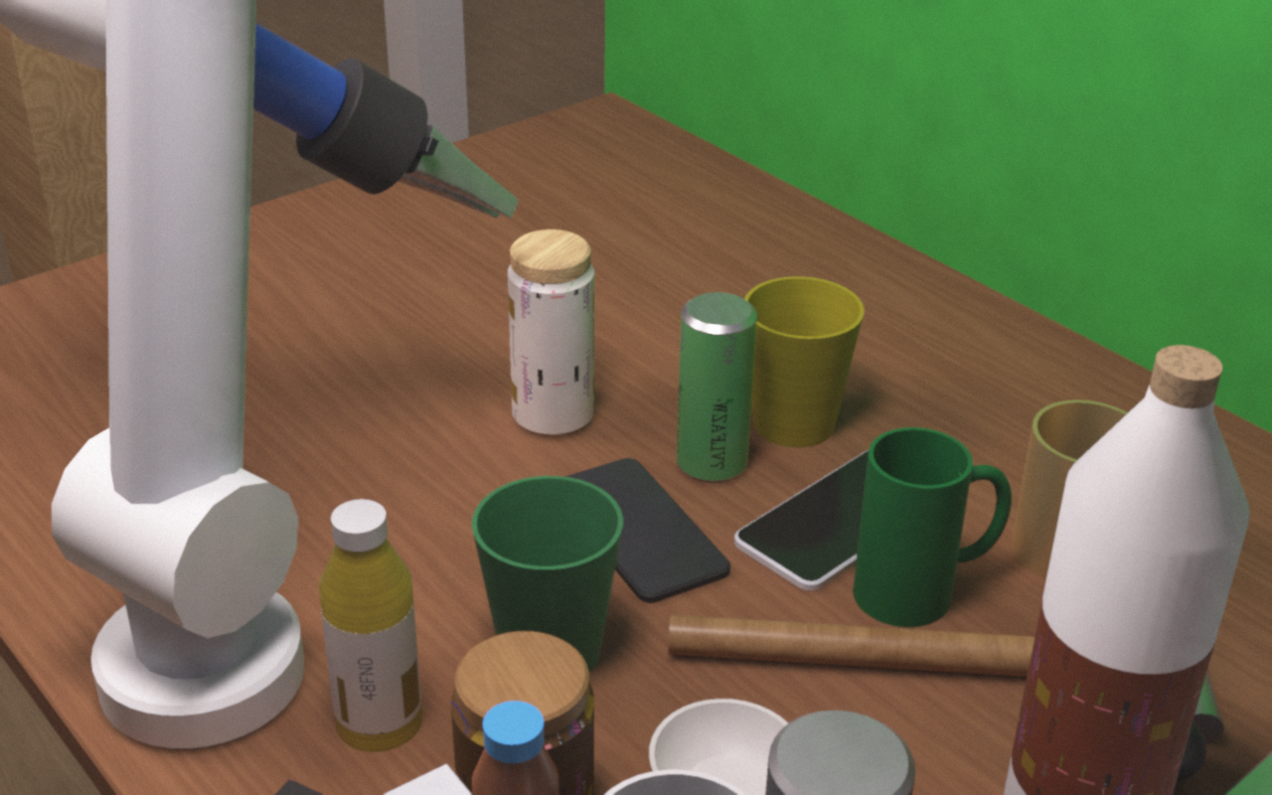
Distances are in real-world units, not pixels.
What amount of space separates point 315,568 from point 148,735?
18.2cm

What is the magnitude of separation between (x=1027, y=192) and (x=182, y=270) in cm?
76.9

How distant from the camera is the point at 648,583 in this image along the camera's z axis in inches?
43.34

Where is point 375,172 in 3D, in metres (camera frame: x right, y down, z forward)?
(-0.164, -0.141, 1.041)

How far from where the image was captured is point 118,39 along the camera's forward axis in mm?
818

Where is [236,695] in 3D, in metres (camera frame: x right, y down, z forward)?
(-0.235, 0.175, 0.973)

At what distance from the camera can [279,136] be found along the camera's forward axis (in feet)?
11.22

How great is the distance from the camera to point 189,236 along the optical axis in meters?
0.85

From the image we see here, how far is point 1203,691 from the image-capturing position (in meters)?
1.00

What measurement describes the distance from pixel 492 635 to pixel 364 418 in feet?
0.88

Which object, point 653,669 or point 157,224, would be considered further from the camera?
point 653,669

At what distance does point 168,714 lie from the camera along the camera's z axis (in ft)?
3.16

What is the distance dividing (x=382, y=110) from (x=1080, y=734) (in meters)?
0.55

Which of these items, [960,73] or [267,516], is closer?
[267,516]

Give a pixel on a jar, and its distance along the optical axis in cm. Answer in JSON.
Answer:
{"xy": [536, 684], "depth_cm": 88.8}

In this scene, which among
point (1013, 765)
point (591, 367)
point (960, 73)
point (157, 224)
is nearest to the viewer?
point (157, 224)

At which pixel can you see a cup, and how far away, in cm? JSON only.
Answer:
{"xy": [802, 364], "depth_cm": 119.2}

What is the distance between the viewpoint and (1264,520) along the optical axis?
46.48 inches

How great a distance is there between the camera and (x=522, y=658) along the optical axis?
2.967 feet
